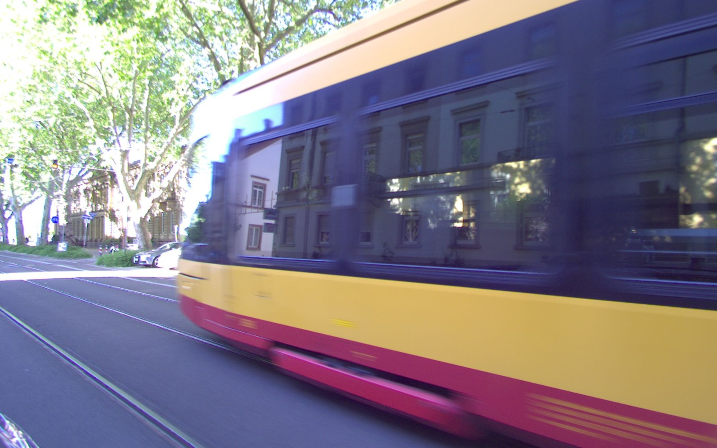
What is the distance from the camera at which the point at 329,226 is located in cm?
444

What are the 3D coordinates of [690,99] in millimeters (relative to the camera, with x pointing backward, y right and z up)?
(-3693, 2860, 1040)

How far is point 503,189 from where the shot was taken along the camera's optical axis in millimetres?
2566

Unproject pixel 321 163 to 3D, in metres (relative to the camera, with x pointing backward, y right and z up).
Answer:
(-4.33, -0.39, 0.61)

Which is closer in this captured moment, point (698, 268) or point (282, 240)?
point (698, 268)

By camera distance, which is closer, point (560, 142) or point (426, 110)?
point (426, 110)

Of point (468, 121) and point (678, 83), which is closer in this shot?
point (678, 83)

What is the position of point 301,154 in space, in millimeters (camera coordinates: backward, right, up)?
(-3917, -537, 632)

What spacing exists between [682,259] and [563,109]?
2.54m

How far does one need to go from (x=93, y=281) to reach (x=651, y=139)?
16.7m

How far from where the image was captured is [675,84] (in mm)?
3530

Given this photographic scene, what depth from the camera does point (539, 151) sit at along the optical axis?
2.44m

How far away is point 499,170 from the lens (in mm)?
2616

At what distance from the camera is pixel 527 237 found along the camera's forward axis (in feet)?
8.42

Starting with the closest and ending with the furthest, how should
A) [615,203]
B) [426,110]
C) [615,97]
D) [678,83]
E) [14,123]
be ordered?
[426,110]
[678,83]
[615,97]
[615,203]
[14,123]

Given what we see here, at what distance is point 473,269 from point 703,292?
3.66 feet

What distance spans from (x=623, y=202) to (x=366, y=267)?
2844mm

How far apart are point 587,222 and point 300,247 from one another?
2.38m

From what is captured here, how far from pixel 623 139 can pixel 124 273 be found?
70.4ft

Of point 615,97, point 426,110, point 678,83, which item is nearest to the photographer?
point 426,110

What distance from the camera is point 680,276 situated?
6.37 feet

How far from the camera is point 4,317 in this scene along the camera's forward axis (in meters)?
7.96

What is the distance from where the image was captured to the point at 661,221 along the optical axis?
12.6 ft
